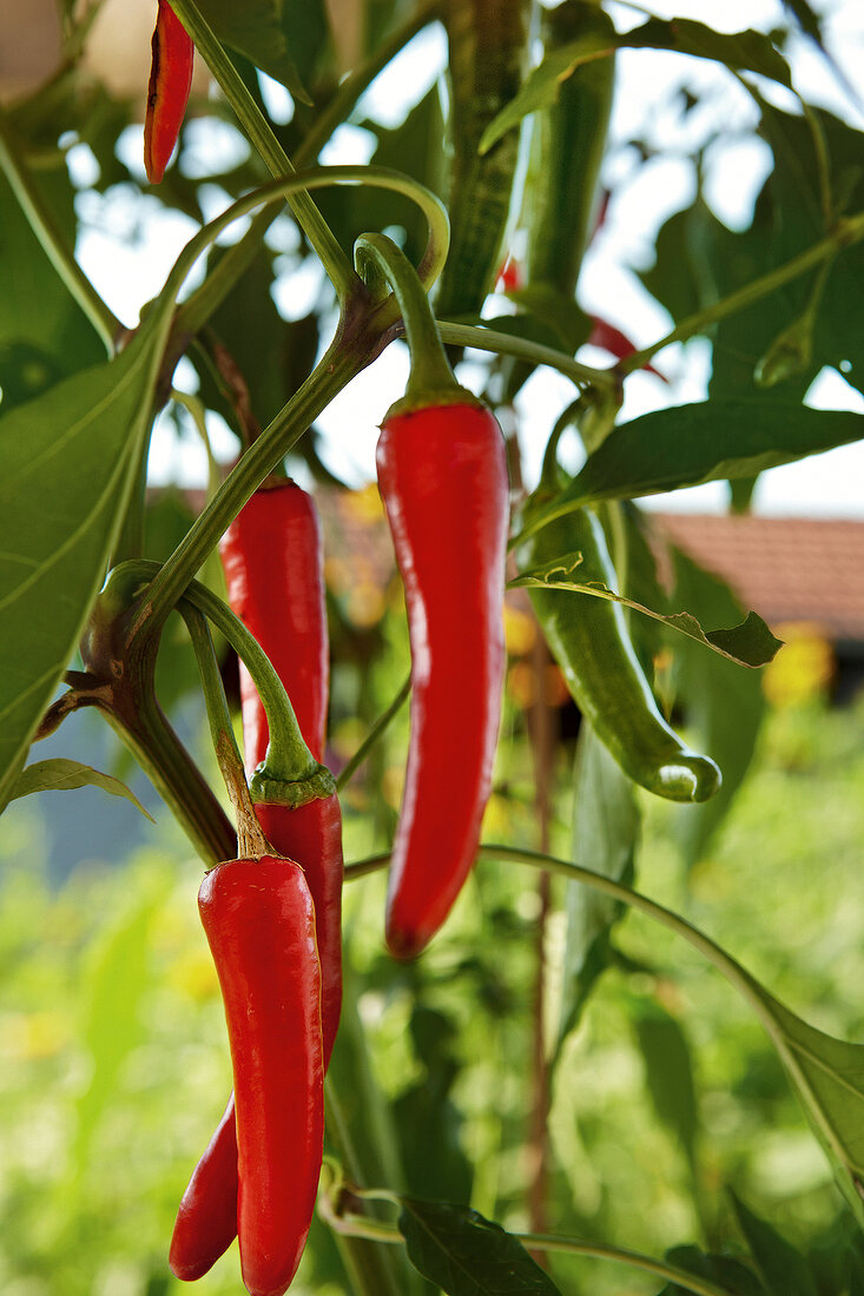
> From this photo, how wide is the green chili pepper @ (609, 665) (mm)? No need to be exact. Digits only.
14
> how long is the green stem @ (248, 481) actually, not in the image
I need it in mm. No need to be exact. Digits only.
62
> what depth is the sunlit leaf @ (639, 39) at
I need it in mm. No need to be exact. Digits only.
360
